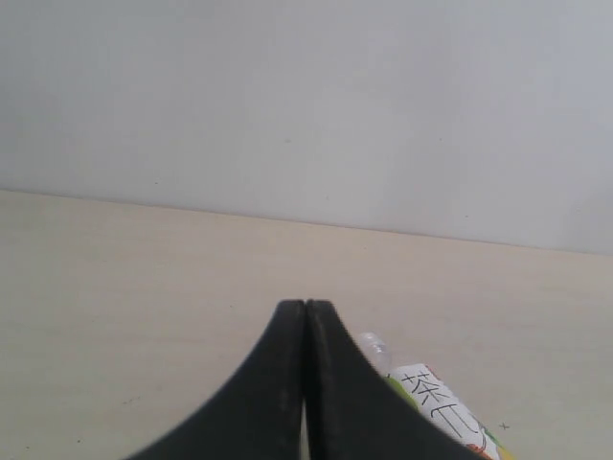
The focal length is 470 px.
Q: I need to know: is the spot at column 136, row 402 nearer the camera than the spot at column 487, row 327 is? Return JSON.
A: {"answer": true}
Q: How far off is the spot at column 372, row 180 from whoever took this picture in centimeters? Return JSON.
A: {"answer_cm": 70.5}
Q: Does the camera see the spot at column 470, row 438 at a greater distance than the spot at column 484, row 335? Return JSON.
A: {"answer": false}
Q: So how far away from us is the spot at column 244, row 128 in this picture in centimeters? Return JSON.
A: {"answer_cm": 62.7}
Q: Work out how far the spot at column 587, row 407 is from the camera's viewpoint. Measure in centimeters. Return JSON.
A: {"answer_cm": 46.5}
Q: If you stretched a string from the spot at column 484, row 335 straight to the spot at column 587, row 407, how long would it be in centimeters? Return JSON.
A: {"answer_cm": 11.6}
